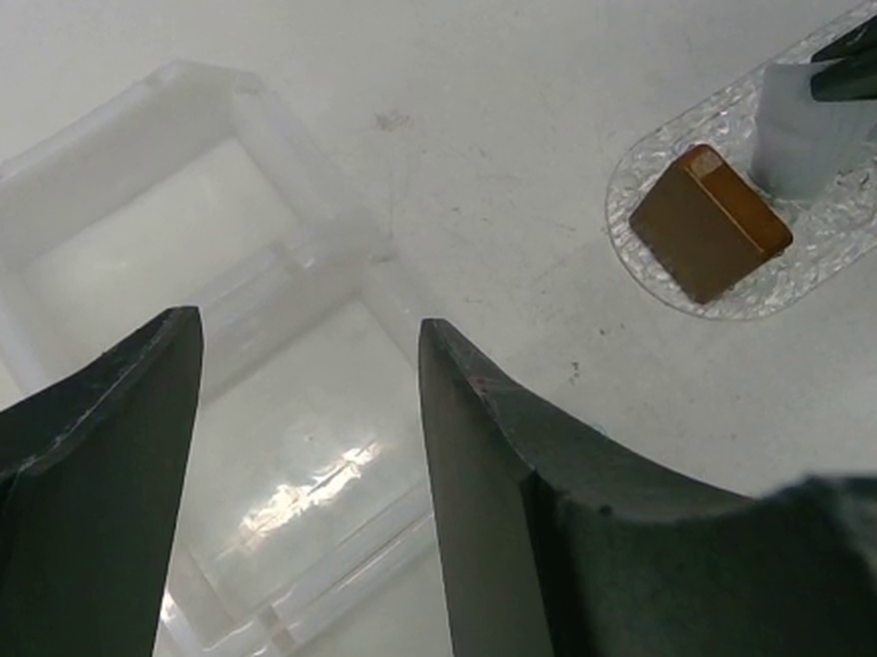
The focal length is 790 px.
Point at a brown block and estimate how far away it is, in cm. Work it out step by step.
Position in the image: (707, 227)
Edge pixels: (663, 176), (749, 274)
Span in pixels = √((749 − 663)² + (274 − 176)²) = 130 px
True span ≈ 5.8 cm
Depth = focal length × true span / span in pixels = 790 × 5.8 / 130 = 35.2 cm
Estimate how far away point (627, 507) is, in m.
0.063
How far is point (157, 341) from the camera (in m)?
0.126
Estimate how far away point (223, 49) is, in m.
0.486
